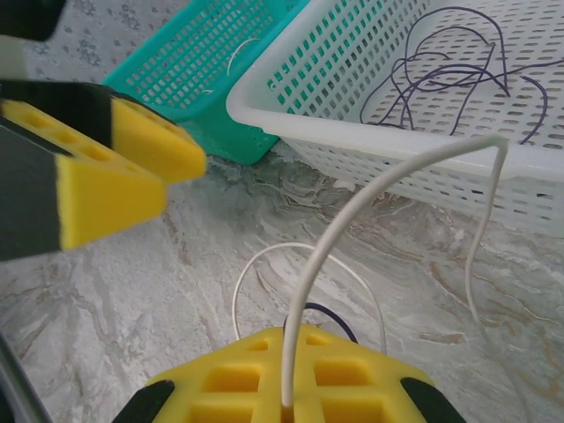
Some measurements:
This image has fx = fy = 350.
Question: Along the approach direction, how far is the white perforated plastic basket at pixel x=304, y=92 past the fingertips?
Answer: Approx. 24.1 centimetres.

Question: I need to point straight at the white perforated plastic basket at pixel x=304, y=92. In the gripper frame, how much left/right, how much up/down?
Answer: It's 1.8 centimetres right and 3.9 centimetres up in the gripper's frame.

